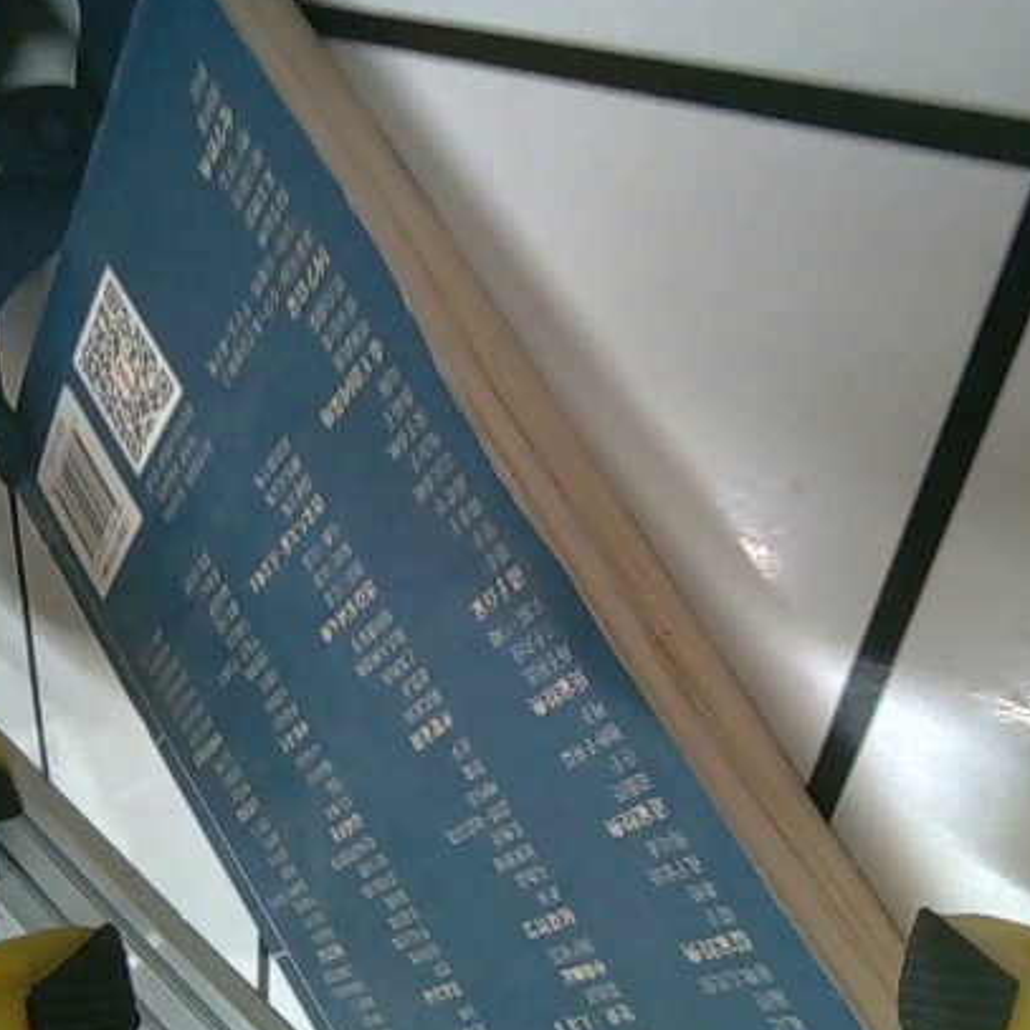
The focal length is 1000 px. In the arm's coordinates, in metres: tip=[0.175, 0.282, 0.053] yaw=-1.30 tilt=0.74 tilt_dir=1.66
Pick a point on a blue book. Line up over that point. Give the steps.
Blue book: pixel (590, 962)
Where the gripper would land: (684, 842)
Gap right in the picture ~ -0.013 m
Gap up in the picture ~ -0.025 m
Picture right, in the arm's axes = (cos(yaw), sin(yaw)) = (cos(-1.30), sin(-1.30)) = (0.267, -0.964)
Picture up, in the arm's axes = (-sin(yaw), cos(yaw)) = (0.964, 0.267)
Move = gap right * picture right + gap up * picture up = -0.013 * (0.267, -0.964) + (-0.025) * (0.964, 0.267) = (-0.028, 0.006) m
Goal = tip + move = (0.175, 0.282) + (-0.028, 0.006) = (0.147, 0.288) m
Length of the move = sqrt((-0.028)**2 + 0.006**2) = 0.029 m
Lined up already (within 0.02 m)? 0.029 >= 0.02, so no
